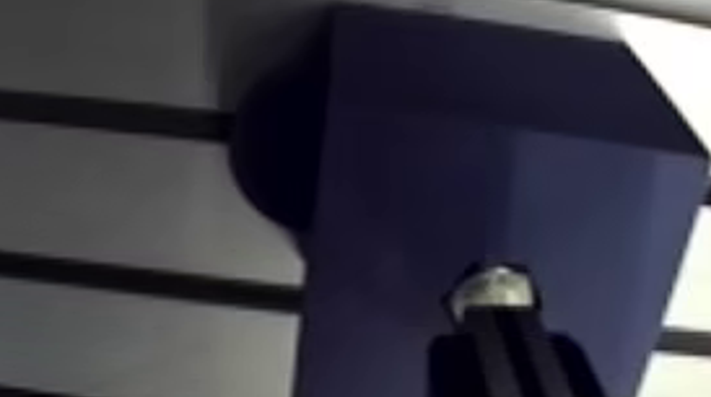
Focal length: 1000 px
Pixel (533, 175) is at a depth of 18 cm.
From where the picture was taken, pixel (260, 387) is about 29 cm away.
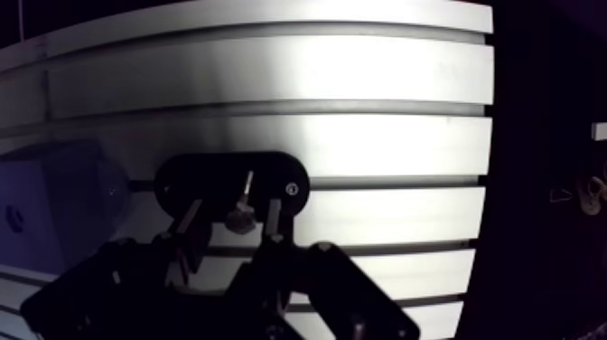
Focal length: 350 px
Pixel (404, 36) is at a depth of 20 cm.
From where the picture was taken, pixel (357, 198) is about 23 cm away.
